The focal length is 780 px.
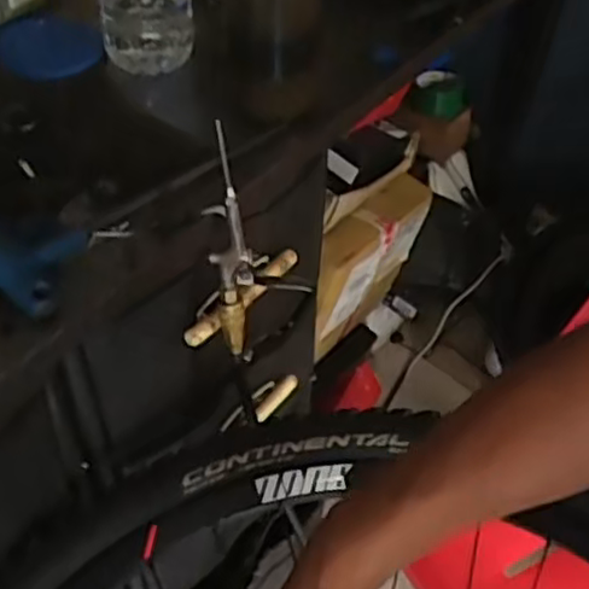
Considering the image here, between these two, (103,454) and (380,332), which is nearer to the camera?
(103,454)

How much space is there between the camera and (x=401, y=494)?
1.500 ft

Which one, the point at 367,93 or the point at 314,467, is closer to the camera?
the point at 314,467

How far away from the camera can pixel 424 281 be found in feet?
4.512

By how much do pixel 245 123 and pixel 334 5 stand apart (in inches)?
8.27

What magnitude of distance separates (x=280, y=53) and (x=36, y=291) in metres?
0.303

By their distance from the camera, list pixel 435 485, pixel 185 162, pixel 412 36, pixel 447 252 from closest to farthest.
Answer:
pixel 435 485, pixel 185 162, pixel 412 36, pixel 447 252

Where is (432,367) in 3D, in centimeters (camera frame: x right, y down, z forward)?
(26.9, 14.2, 152.3)

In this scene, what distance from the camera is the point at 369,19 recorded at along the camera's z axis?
84.3 cm

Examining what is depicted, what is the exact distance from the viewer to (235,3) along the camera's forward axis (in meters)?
0.659

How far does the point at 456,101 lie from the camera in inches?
54.33

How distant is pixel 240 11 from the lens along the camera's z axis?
2.178ft

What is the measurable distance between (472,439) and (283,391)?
485 millimetres

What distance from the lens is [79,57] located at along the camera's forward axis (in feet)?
2.541

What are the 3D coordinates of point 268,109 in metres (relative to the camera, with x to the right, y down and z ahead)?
(-0.025, -0.177, 0.739)

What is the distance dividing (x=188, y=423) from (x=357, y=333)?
637 mm

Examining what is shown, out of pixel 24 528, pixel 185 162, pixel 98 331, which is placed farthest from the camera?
pixel 185 162

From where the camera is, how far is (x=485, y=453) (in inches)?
17.06

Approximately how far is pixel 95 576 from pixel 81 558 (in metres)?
0.019

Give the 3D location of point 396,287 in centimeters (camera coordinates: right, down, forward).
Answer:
(18.3, -1.2, 139.4)

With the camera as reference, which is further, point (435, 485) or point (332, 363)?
point (332, 363)

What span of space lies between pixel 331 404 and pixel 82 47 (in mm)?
800

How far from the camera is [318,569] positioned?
47.5cm
